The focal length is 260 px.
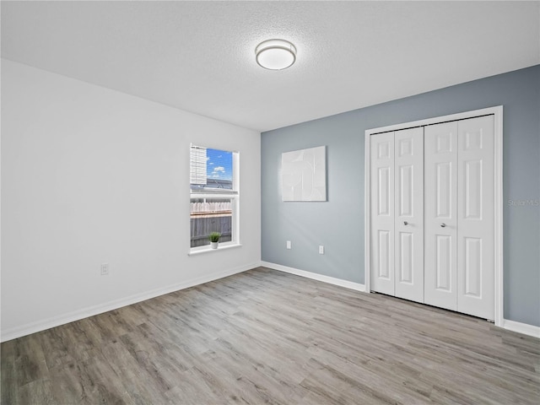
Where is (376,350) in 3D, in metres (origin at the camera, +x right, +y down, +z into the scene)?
(0.90, 1.24, 2.15)

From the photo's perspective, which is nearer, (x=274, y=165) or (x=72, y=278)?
(x=72, y=278)

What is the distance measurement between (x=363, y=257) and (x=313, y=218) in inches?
37.7

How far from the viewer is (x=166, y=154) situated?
3.46 meters

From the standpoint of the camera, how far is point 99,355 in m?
2.08

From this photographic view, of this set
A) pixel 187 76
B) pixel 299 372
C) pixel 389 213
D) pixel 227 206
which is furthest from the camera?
pixel 227 206

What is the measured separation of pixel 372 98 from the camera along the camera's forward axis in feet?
10.5

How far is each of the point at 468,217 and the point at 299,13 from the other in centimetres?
263

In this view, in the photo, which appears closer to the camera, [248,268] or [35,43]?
[35,43]

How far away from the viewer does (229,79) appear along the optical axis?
269 centimetres

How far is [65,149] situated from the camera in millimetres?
2623

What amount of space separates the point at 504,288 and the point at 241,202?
353 cm

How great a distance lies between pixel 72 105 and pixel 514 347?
4.74 m

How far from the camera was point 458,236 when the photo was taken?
2.83 meters

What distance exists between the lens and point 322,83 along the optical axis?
2791 millimetres

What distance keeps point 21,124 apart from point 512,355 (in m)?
4.70

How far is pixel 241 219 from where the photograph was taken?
4.50 metres

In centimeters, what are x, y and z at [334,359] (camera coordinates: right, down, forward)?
(51, 125, 204)

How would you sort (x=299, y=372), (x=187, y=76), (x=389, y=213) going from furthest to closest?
(x=389, y=213)
(x=187, y=76)
(x=299, y=372)

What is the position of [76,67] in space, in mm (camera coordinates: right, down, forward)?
(-1841, -1288, 2438)

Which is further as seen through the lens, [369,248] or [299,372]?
[369,248]

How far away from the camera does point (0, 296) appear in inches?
89.0

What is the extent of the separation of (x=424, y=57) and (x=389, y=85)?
0.56 m
